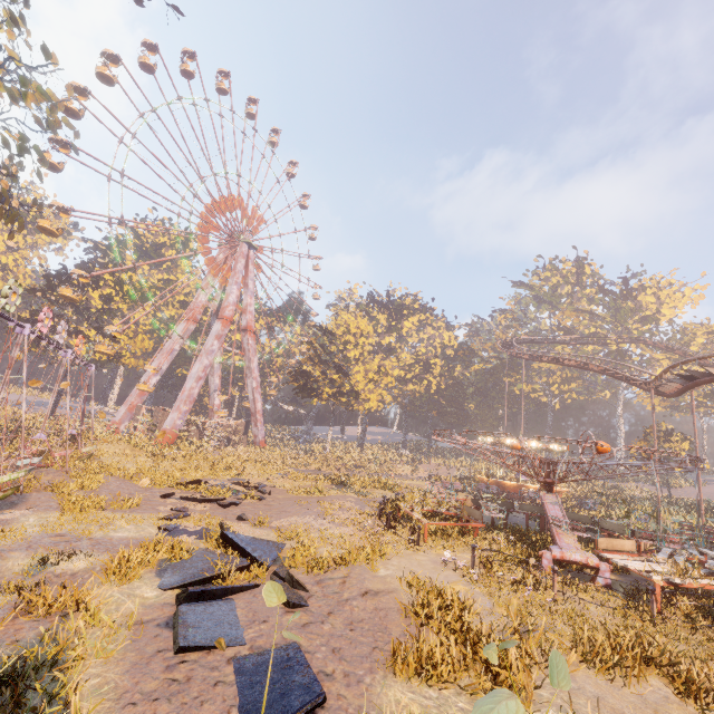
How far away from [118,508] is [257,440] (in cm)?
3532

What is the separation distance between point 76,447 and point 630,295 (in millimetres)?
74283

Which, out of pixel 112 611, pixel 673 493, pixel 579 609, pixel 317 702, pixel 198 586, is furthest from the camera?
pixel 673 493

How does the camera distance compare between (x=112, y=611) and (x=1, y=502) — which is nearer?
(x=112, y=611)

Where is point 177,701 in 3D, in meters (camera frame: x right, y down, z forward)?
(-2.27, 4.37, 4.53)

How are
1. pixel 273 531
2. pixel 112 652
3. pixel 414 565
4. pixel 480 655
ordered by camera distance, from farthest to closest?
pixel 273 531 > pixel 414 565 > pixel 480 655 > pixel 112 652

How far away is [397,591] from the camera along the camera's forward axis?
8203mm

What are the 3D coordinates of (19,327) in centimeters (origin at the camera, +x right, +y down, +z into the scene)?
(-1302, -114, 1377)

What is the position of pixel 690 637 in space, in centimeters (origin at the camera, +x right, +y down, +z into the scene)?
(715, 602, 766)

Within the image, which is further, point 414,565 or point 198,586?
point 414,565

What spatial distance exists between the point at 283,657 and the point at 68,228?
9253 cm

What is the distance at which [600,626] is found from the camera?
7.54 metres

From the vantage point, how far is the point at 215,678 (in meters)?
5.01

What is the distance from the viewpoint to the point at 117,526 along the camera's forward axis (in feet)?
36.0

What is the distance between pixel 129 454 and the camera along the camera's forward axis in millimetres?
27516

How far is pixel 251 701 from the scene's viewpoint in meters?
4.67

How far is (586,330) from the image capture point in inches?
2488

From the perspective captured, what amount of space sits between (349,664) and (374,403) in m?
42.1

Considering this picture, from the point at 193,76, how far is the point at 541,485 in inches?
2120

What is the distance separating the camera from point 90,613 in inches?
233

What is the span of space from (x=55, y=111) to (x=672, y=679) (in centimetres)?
2534

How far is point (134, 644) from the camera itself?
5527 millimetres

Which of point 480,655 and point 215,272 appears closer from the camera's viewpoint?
point 480,655
